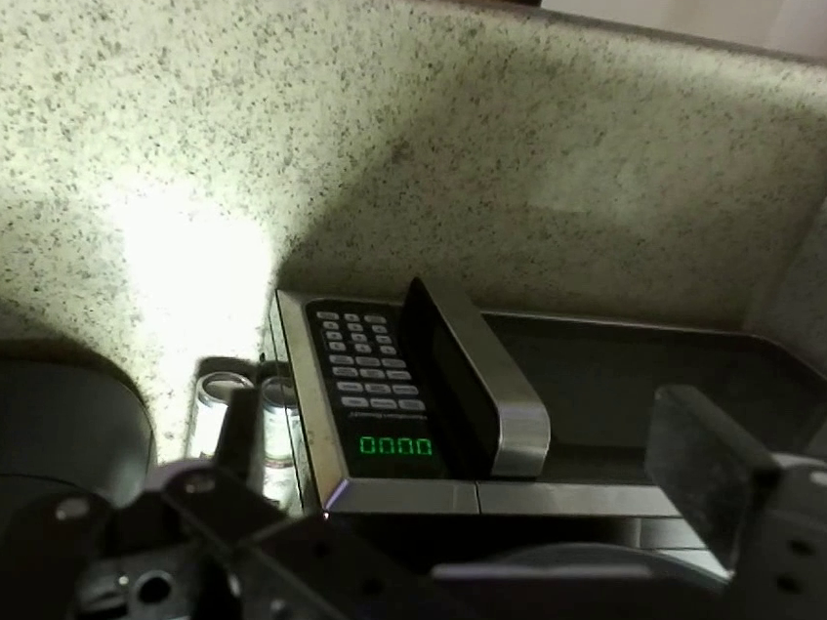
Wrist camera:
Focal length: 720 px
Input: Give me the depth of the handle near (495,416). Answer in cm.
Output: around 41.2cm
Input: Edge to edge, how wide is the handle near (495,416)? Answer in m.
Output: around 0.056m
